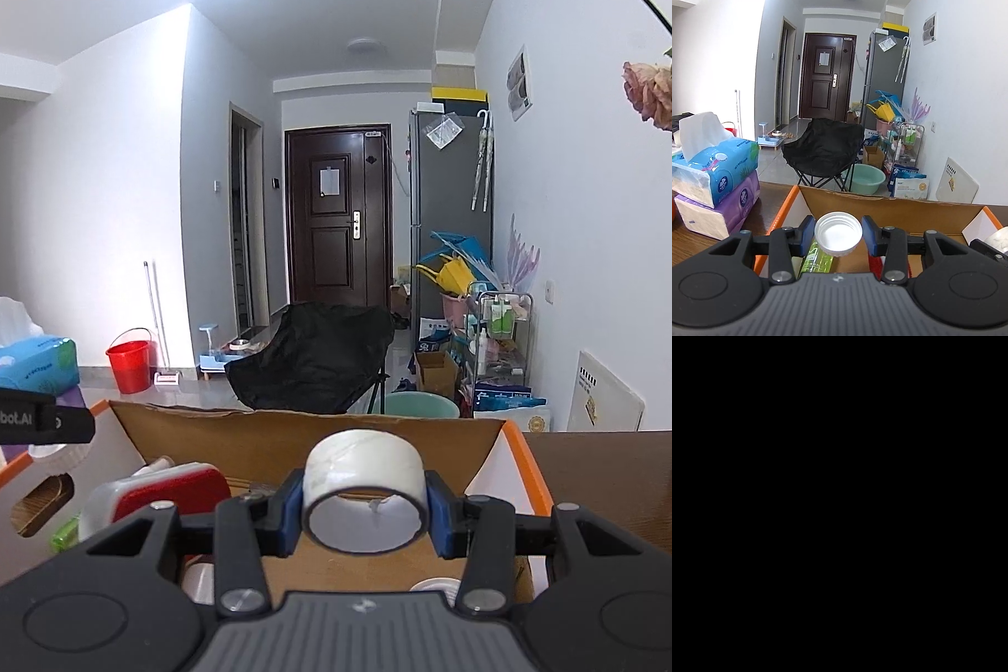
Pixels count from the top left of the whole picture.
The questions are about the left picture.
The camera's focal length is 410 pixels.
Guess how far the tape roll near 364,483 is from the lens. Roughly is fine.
11 cm
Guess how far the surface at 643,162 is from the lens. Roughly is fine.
74 cm
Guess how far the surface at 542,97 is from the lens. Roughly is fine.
140 cm
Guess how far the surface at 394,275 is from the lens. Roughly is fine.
456 cm
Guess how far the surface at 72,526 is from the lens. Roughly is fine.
22 cm
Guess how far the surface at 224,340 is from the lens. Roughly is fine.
322 cm
